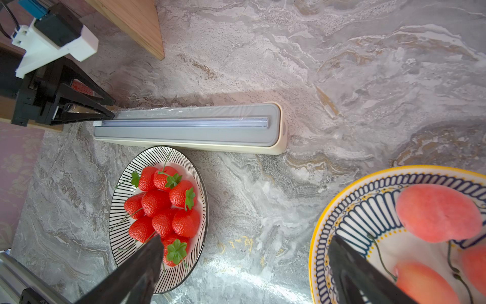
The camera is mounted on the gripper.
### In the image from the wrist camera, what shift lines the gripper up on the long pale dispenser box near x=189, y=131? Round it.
Left 0.08 meters; up 0.00 meters

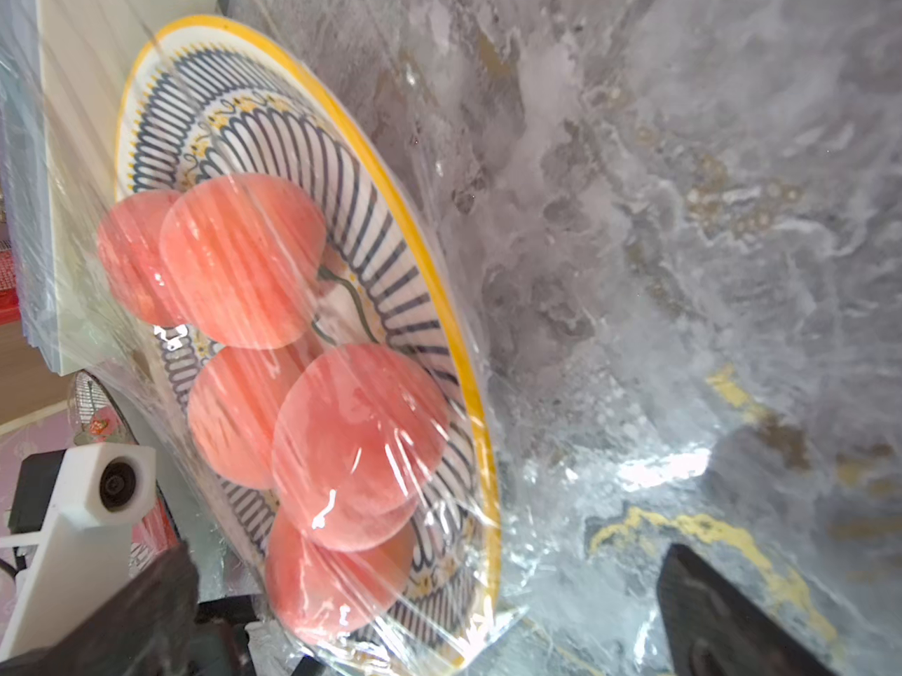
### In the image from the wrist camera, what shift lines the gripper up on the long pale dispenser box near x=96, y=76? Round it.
Left 0.11 meters; up 0.08 meters

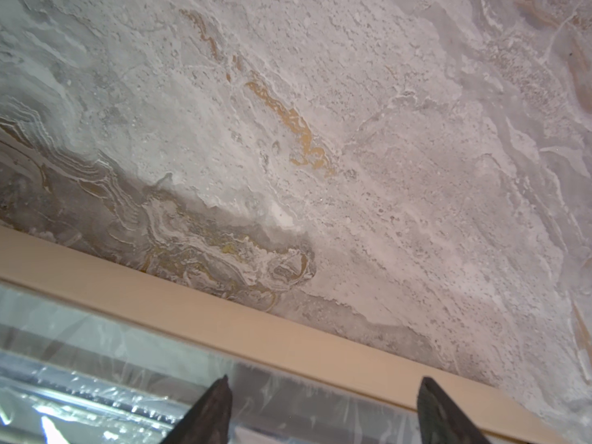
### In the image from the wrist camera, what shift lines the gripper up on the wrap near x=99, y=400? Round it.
Left 0.08 meters; down 0.00 meters

